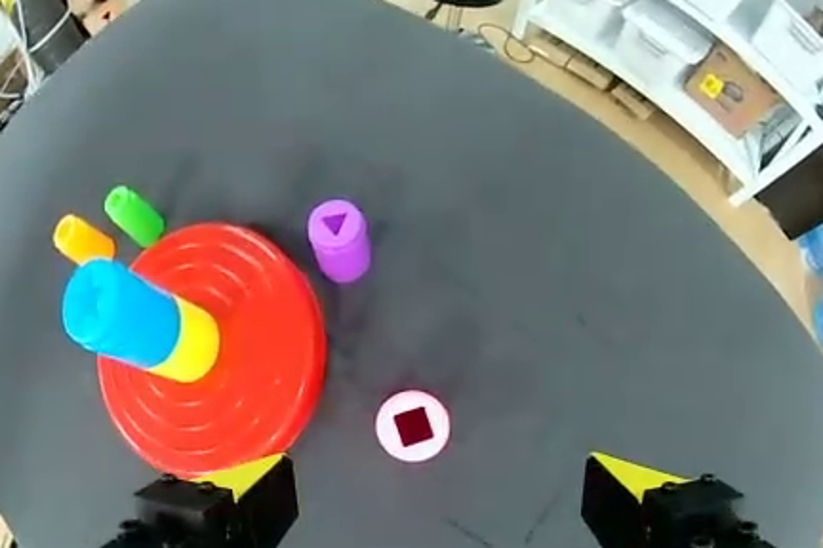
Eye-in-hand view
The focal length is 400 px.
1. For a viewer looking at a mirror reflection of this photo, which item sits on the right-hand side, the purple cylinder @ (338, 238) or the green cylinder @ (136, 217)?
The green cylinder.
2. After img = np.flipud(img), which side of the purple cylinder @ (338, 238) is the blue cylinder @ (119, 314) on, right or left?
Left.
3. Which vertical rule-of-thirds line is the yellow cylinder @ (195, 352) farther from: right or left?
Right.
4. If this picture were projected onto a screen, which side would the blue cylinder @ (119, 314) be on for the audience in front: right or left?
Left.
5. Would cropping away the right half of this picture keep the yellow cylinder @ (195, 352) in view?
Yes.
